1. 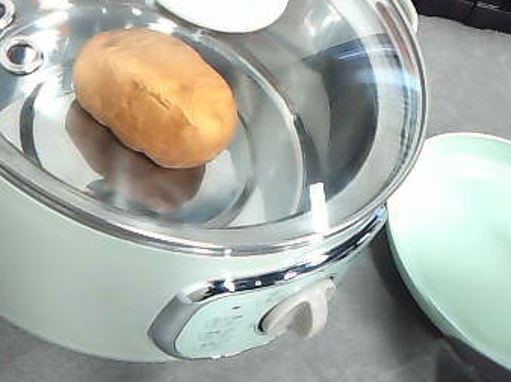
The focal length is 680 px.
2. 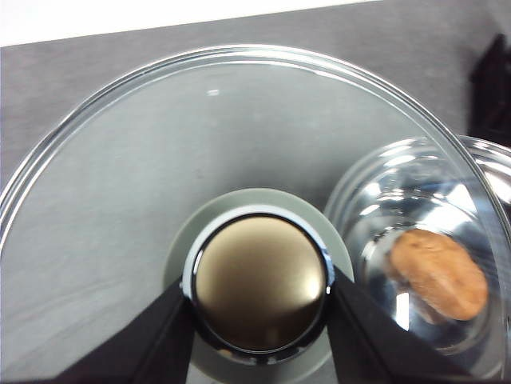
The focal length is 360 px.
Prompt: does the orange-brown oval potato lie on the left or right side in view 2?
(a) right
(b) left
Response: (a) right

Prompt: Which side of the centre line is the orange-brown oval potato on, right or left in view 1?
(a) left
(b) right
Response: (a) left

